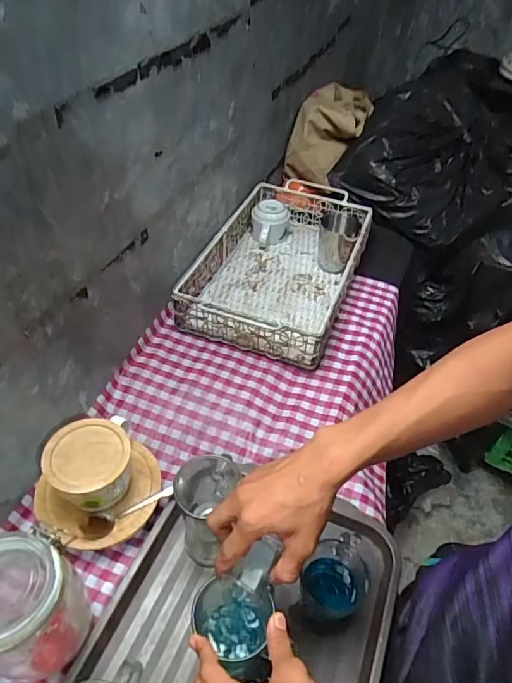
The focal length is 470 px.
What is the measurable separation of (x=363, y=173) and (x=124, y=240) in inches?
22.36

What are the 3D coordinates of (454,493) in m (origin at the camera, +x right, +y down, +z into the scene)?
(0.581, 0.444, 1.362)

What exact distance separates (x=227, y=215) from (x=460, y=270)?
0.548 meters

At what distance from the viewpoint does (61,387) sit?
61.3cm

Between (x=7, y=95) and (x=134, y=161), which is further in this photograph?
(x=134, y=161)

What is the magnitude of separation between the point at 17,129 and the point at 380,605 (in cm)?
63.3

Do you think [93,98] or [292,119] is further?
[292,119]

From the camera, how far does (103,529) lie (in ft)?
1.855

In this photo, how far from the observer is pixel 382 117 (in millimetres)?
1044

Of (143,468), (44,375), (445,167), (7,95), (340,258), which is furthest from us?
(445,167)

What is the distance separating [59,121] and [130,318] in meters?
0.304

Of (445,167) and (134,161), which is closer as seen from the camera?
(134,161)

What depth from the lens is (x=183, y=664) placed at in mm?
507

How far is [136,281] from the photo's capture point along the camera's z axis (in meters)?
0.701

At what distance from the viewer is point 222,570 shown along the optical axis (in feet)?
1.350

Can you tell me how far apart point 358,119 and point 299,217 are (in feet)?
1.045

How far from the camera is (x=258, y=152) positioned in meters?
1.031

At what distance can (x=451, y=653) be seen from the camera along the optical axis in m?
0.339

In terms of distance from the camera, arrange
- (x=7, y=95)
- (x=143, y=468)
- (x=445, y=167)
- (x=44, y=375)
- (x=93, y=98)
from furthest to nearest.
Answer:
(x=445, y=167)
(x=143, y=468)
(x=44, y=375)
(x=93, y=98)
(x=7, y=95)

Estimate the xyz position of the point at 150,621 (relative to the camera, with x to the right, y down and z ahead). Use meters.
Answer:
(-0.121, 0.319, 0.532)

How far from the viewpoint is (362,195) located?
3.239 ft

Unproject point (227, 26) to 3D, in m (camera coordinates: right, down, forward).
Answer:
(-0.043, -0.470, 0.723)

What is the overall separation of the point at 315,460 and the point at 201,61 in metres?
0.562
